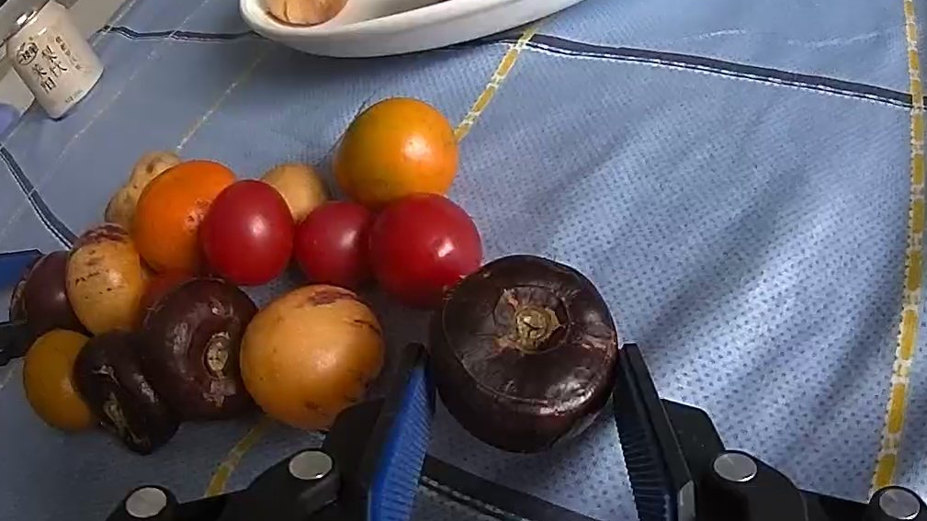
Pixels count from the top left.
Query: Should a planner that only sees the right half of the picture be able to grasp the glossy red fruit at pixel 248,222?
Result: No.
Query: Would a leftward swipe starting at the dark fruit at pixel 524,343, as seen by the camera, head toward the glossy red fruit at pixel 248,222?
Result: Yes.
